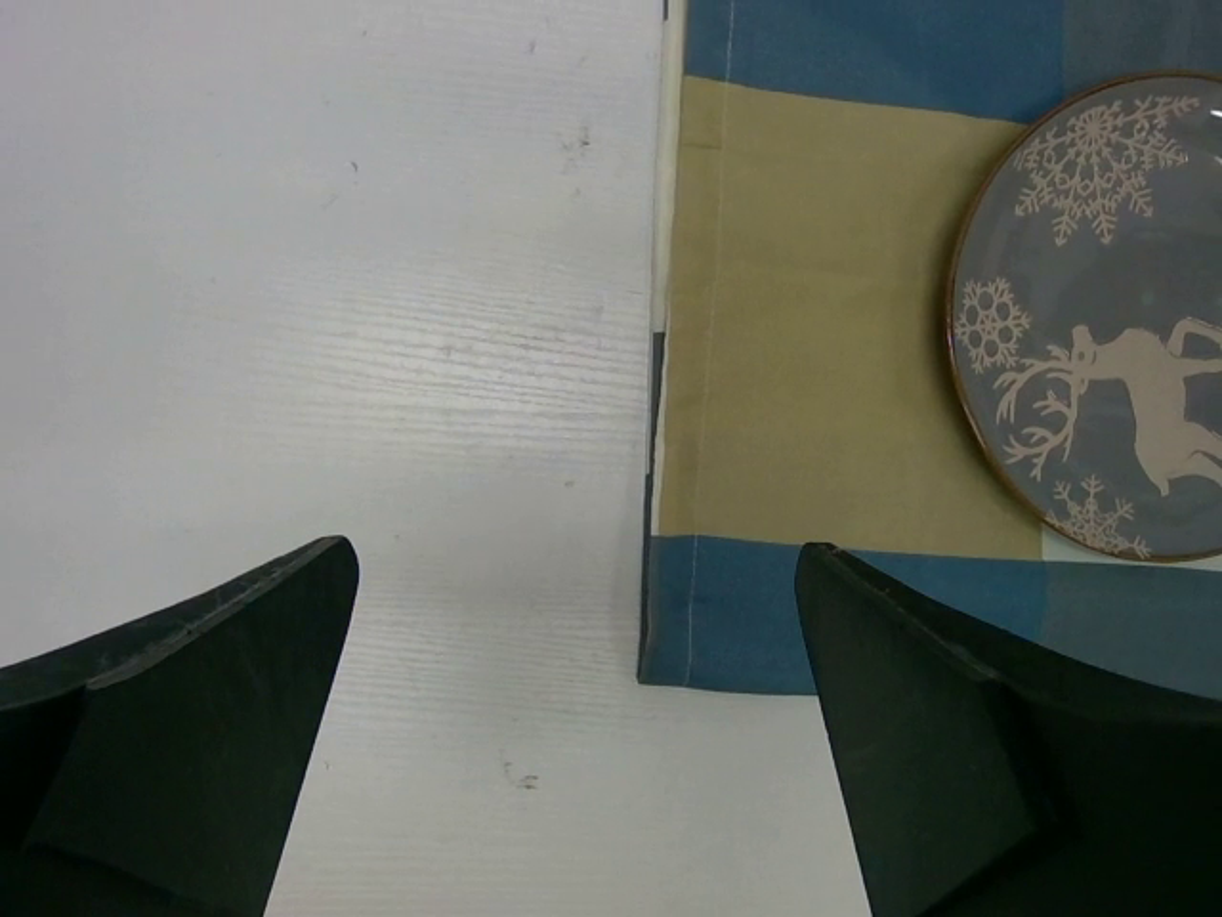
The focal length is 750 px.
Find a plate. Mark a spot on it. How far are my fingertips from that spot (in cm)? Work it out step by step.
Where the fingertips would meet: at (575, 555), depth ~ 14.9 cm
Plate: at (1083, 310), depth ~ 33.1 cm
Ahead = object depth - fingertip depth = 33.1 - 14.9 = 18.2 cm
Right of the fingertips ~ 22.1 cm
Down from the fingertips ~ -8.9 cm
Total distance = sqrt(ahead**2 + right**2 + down**2) = sqrt(18.2**2 + 22.1**2 + (-8.9)**2) = 30.0 cm
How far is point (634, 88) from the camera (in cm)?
31.4
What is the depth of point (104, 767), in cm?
7.5
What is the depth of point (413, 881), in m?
0.317
